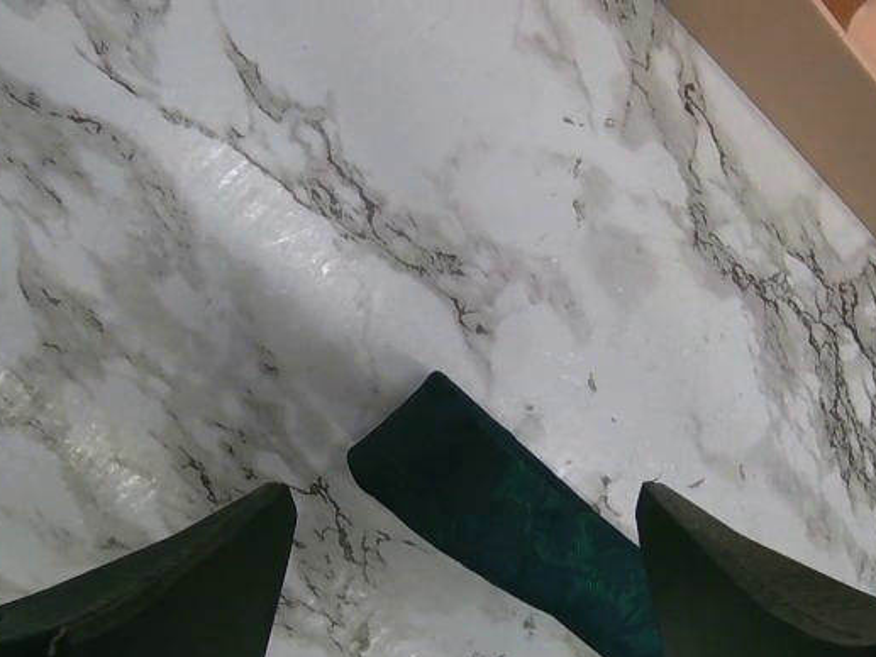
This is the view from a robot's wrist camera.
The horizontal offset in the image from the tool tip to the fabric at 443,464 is 9 mm to the left.
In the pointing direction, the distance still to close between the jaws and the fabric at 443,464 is 35 mm.
